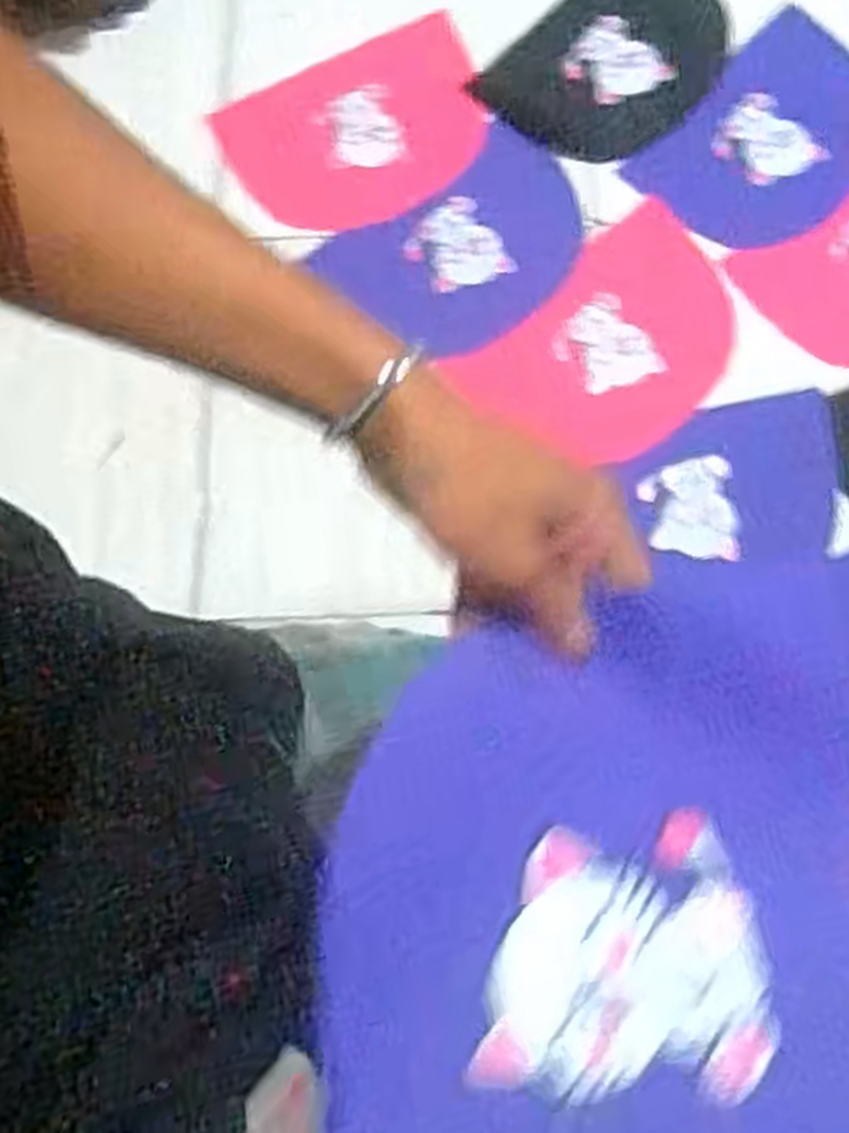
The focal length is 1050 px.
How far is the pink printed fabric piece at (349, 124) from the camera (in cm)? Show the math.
Endpoints: (228, 172), (471, 64)
Actual span ≈ 28.8 cm
Span in pixels = √((471 - 228)² + (172 - 64)²) = 266 px
Depth = focal length × actual span / span in pixels = 1050 × 28.8 / 266 = 113.7 cm
